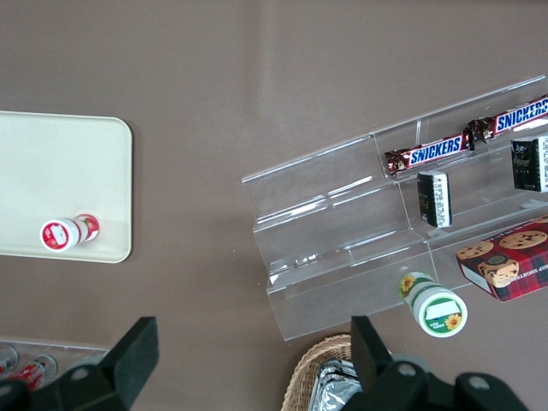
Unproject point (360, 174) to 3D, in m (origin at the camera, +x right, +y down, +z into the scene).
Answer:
(0.138, -0.049, 0.579)

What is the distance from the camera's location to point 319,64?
0.558 meters

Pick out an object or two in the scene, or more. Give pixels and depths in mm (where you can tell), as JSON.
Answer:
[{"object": "beige tray", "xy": [51, 171]}, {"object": "small red-and-white bottle", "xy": [68, 232], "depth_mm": 529}]

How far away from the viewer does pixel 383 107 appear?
564mm

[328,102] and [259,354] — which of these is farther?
[259,354]

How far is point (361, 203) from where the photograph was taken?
58.6cm

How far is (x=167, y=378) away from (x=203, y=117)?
1.633 ft

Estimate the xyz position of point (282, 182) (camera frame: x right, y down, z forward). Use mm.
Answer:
(5, -35, 586)

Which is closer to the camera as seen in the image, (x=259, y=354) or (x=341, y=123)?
(x=341, y=123)

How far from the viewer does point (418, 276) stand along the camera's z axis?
0.399m

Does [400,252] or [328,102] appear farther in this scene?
[328,102]

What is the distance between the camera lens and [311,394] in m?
0.631

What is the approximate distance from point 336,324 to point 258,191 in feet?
0.817

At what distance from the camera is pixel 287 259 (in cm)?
60.4

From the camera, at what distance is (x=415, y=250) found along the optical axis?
18.93 inches

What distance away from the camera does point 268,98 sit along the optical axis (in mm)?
568

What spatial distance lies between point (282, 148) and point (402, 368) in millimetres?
501

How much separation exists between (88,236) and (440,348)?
0.653m
